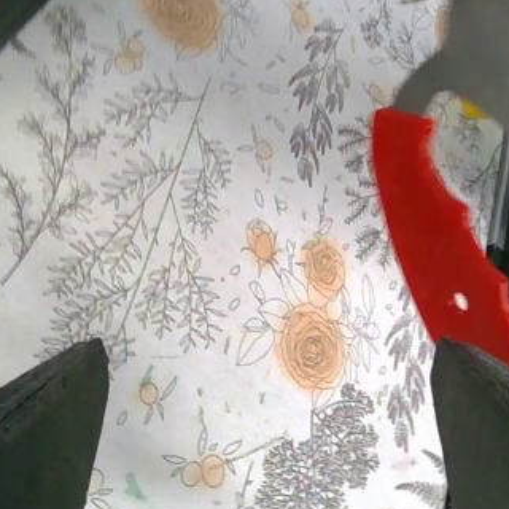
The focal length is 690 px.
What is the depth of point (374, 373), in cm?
34.5
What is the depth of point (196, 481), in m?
0.272
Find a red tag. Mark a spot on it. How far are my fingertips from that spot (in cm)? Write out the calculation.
Where the fingertips would meet: pixel (271, 357), depth ≈ 14.9 cm
Red tag: pixel (431, 250), depth ≈ 19.2 cm
Ahead = object depth − fingertip depth = 19.2 − 14.9 = 4.3 cm
Right of the fingertips ≈ 4.4 cm
Down from the fingertips ≈ -2.5 cm
Straight-line distance = √(ahead² + right² + down²) = √(4.3² + 4.4² + (-2.5)²) = 6.6 cm
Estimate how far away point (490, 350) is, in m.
0.185
